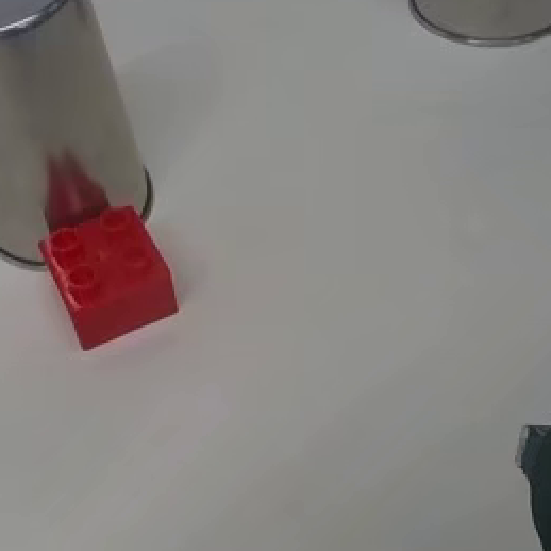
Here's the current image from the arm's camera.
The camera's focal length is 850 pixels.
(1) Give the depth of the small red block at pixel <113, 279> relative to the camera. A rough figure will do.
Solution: around 0.25 m
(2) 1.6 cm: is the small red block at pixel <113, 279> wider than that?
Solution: yes
